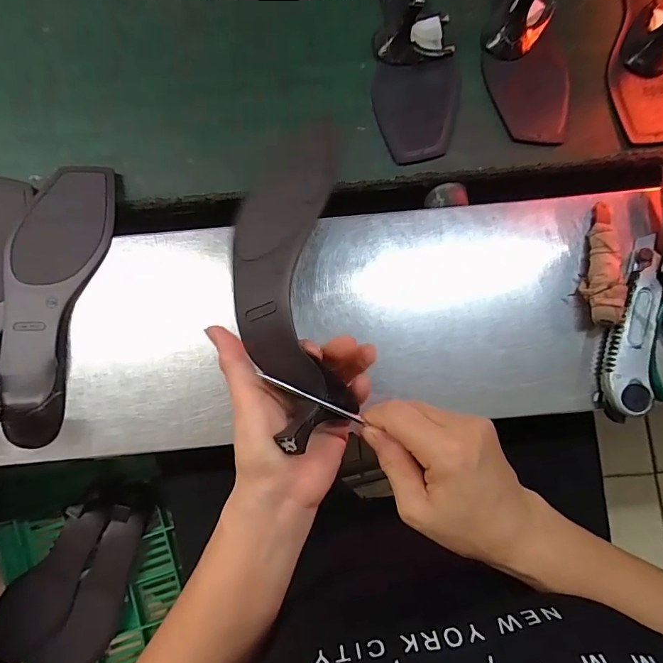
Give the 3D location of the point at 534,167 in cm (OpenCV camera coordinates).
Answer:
(20.2, -16.2, 41.6)

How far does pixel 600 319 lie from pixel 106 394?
1.420 ft

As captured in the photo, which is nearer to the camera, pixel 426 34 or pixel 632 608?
pixel 632 608

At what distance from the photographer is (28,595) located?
1.741 ft

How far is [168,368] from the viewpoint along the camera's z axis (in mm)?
375

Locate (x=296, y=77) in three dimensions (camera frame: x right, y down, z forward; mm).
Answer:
(-35, -257, 436)

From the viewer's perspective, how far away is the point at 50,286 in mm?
379

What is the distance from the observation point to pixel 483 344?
0.369 meters

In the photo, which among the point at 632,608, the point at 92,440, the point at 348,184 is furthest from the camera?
the point at 348,184

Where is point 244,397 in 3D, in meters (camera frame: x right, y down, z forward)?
(-0.055, 0.043, 0.266)

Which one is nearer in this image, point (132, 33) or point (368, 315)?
point (368, 315)

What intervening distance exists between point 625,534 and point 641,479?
0.630 feet

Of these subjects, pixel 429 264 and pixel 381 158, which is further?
pixel 381 158

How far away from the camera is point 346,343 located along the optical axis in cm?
26.7

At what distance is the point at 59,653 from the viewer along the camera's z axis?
0.529 meters

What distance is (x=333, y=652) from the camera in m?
0.198

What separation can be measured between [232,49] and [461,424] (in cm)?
43.8

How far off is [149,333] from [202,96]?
0.827 feet

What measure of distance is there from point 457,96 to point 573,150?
0.128 metres

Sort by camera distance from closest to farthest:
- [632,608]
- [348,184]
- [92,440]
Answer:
[632,608]
[92,440]
[348,184]

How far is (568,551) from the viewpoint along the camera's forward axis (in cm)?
25.4

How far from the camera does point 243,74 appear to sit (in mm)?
440

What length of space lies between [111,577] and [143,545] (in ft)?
0.173
